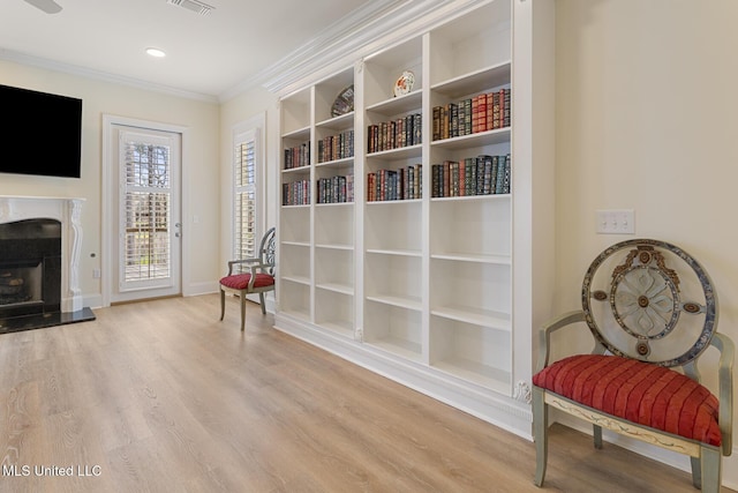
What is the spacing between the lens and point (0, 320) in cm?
396

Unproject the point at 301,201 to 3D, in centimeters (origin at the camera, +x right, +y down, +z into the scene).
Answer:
(-63, -42, 357)

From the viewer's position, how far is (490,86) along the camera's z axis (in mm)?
2361

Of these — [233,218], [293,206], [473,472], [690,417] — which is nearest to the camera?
[690,417]

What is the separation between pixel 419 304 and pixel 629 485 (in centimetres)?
142

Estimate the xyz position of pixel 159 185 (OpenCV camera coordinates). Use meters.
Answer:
(-2.81, -0.82, 5.16)

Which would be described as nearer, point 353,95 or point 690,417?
point 690,417

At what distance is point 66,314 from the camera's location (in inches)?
167

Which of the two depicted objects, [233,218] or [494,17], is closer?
[494,17]

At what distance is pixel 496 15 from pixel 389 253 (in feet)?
5.25

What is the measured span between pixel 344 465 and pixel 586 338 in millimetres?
1378

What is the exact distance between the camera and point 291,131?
3781mm

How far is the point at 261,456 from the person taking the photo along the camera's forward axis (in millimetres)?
1783

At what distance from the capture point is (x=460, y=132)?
7.51 ft

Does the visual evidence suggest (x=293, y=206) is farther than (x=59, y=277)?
No

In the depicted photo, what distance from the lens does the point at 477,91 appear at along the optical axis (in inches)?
97.1

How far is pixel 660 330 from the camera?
68.6 inches

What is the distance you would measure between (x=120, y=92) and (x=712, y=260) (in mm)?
5882

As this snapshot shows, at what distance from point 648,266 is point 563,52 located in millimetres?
1203

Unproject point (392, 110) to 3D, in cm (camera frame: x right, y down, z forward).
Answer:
(18, -103, 290)

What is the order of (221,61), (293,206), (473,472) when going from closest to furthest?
1. (473,472)
2. (293,206)
3. (221,61)

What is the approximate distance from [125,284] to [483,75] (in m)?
4.89

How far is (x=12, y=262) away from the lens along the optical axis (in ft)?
13.3
